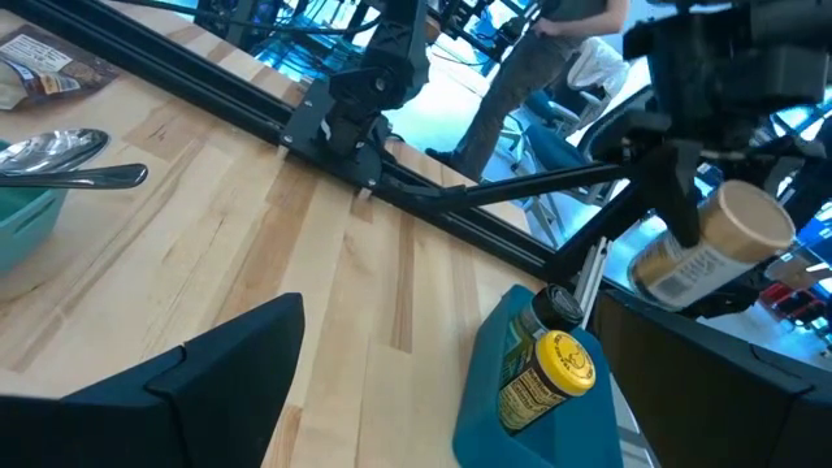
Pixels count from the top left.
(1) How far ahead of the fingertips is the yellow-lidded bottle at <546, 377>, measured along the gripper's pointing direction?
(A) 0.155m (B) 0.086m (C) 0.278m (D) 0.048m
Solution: A
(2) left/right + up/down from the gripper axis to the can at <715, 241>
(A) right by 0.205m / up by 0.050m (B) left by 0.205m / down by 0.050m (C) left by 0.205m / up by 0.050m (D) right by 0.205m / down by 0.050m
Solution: D
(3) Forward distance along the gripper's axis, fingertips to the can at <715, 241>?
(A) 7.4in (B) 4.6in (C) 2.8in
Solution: A
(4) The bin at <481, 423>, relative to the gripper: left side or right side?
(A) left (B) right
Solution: B
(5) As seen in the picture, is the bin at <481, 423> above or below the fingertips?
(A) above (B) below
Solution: B
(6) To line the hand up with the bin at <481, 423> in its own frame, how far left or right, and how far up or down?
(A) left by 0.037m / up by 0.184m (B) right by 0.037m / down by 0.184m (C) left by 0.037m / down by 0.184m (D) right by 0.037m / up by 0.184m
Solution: B
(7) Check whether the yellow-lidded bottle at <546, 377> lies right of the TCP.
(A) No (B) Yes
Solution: B
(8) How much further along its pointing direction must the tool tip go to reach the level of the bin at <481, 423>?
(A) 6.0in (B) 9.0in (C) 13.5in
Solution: A
